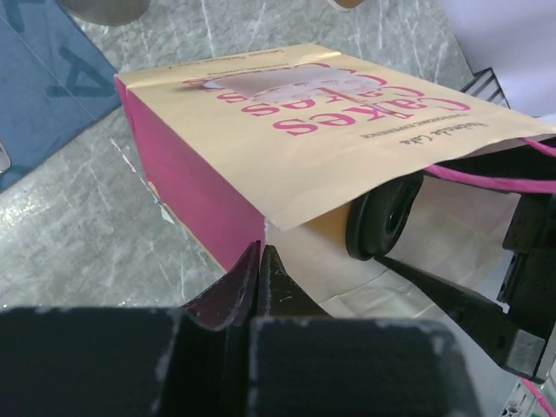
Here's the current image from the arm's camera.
Which is at less depth: the spot at (162,248) or the spot at (499,68)? Answer in a sentence. -> I'd say the spot at (162,248).
What's the range from the camera to the spot at (17,338) (centimetres)? Answer in a sentence. -> The depth is 3.2 centimeters.
Note to self: check how much farther the spot at (212,12) is from the camera than the spot at (114,174). Measure in centimetres. Tell me briefly. -> Something like 5.8 centimeters.
depth from camera for the spot at (165,31)
Measure in centimetres. Tell me briefly. -> 37.1 centimeters or so.
